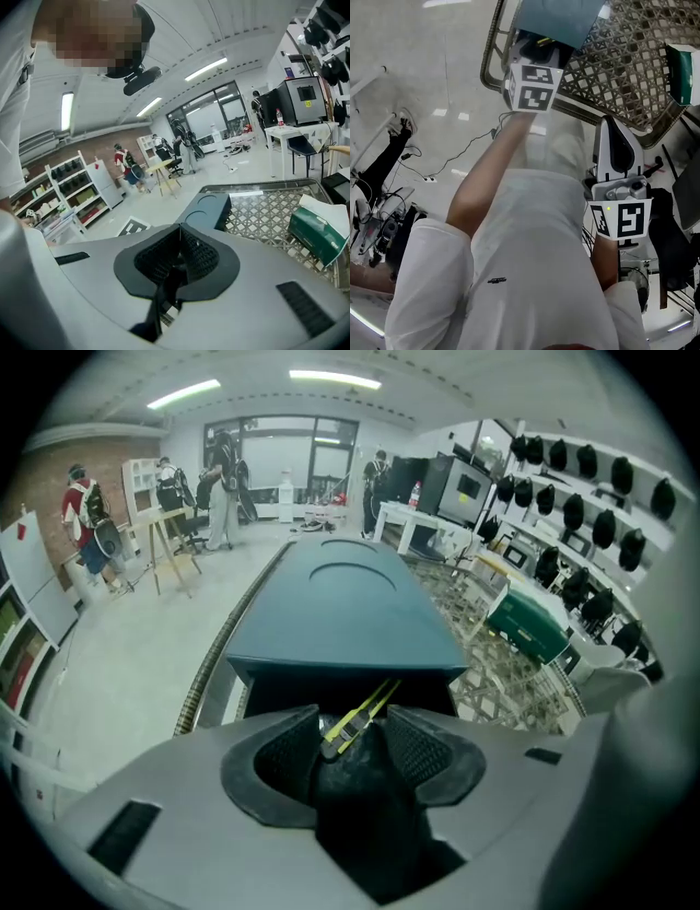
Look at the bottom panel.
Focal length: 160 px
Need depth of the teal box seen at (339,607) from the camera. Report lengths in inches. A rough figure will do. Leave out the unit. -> 4
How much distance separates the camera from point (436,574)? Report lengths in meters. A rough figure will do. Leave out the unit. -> 0.42
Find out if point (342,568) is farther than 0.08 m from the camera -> yes
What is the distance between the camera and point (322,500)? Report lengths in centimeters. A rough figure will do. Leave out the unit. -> 332
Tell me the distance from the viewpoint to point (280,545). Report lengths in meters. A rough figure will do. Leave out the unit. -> 2.08
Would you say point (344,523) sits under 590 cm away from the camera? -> yes
